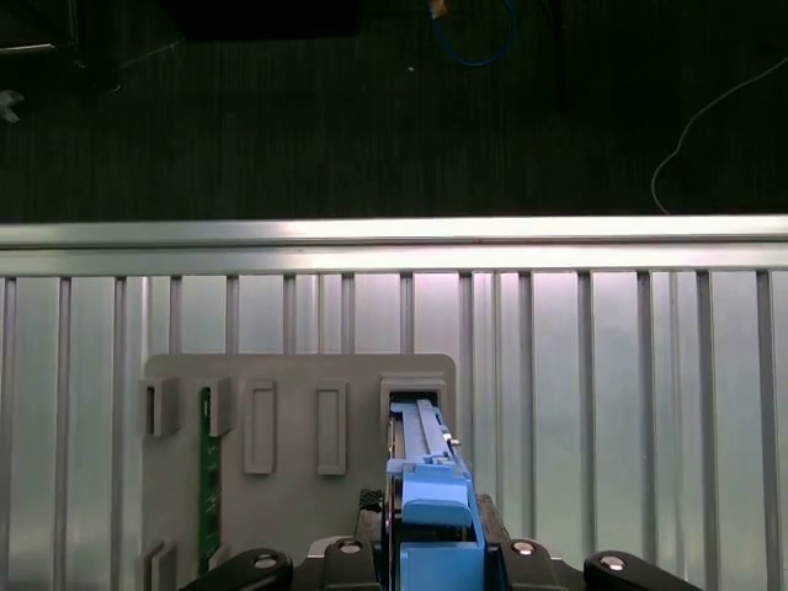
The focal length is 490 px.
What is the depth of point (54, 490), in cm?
32.8
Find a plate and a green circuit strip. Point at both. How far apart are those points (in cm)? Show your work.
Plate: pixel (297, 371), depth: about 31.9 cm
Green circuit strip: pixel (211, 473), depth: about 30.4 cm
Offset across the image: about 8.1 cm
Depth offset = 31.9 - 30.4 = 1.5 cm
Straight-line distance = sqrt(offset across the image^2 + depth offset^2) = sqrt(8.1^2 + 1.5^2) = 8.2 cm
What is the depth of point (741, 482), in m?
0.320
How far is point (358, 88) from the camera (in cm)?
116.5
